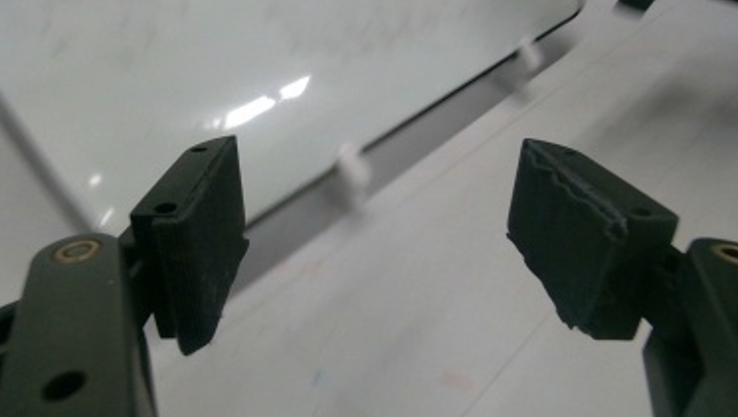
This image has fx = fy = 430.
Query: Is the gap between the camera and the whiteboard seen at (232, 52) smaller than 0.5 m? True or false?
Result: true
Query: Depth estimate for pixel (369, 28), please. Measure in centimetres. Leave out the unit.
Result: 23.5
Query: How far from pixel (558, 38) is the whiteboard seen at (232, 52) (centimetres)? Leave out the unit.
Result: 30.8
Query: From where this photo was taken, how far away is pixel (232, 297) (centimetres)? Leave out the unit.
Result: 19.6
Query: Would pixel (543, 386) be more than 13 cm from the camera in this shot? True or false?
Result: true
